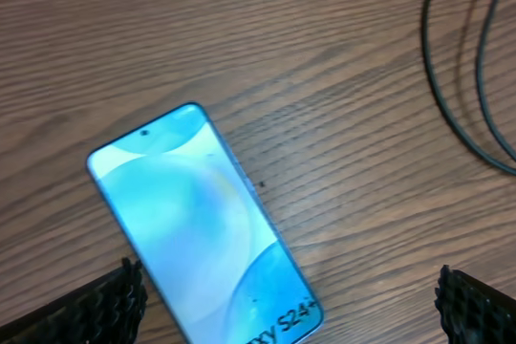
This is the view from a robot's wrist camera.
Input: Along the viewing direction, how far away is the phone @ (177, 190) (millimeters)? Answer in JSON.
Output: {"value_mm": 182}
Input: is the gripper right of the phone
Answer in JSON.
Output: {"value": true}
